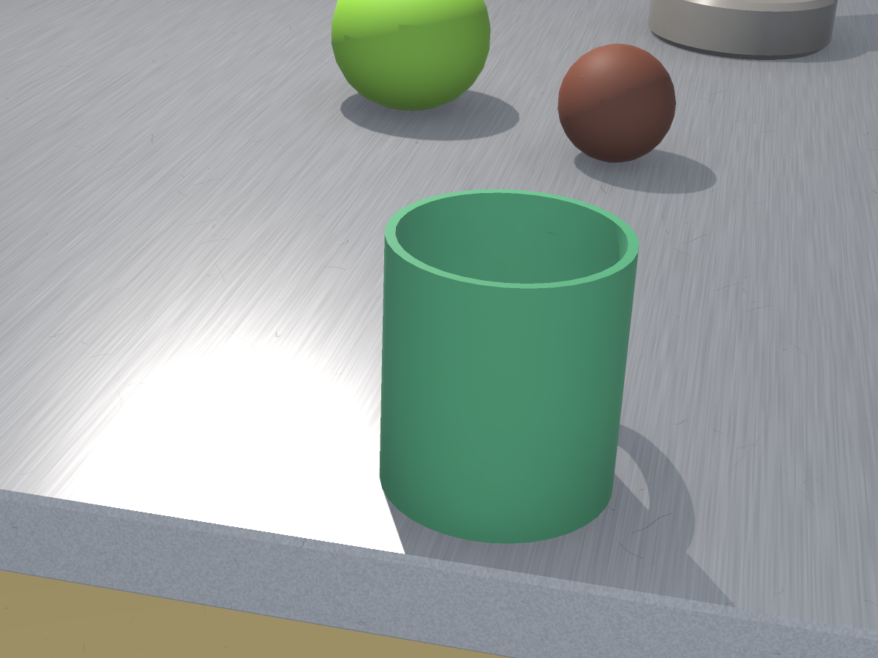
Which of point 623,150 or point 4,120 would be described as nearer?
point 623,150

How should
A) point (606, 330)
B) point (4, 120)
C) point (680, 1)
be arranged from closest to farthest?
point (606, 330) < point (4, 120) < point (680, 1)

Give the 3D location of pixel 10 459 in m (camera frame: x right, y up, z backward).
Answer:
(-0.131, -0.040, -0.436)

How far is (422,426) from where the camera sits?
15.69 inches

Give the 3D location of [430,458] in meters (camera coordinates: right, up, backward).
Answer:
(-0.002, -0.036, -0.400)

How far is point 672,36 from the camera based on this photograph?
2.919 feet

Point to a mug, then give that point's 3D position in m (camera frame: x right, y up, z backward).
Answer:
(503,362), at (0.017, -0.009, -0.380)

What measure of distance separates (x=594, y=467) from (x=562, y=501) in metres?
0.01

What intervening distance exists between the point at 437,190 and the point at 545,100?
15.5 centimetres

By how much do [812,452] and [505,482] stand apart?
118 millimetres

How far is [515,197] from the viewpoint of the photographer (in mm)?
432

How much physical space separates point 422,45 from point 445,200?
303 mm

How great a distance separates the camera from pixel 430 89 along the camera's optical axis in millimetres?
727

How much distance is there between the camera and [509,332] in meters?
0.38

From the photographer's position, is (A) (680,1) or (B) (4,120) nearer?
(B) (4,120)

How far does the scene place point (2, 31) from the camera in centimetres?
86.9

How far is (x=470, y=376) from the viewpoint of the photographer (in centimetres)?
38.3

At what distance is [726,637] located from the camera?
38.6cm
